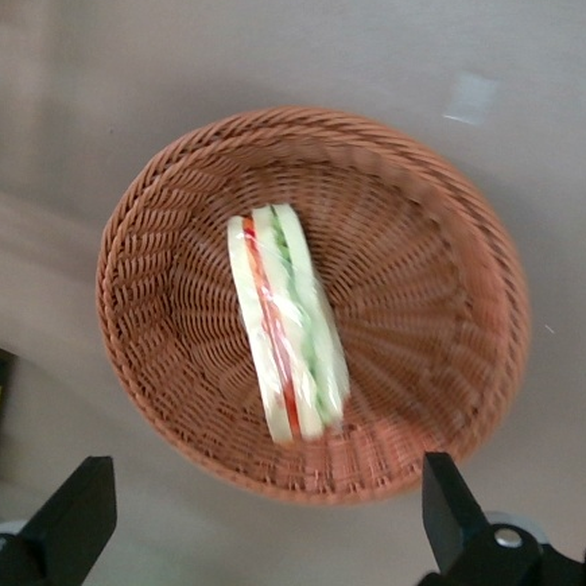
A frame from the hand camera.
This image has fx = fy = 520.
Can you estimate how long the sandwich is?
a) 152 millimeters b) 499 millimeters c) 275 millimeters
a
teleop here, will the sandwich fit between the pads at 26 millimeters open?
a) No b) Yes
a
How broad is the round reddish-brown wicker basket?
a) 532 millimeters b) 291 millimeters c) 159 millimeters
b
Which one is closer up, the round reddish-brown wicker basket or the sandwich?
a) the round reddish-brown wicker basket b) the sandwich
b
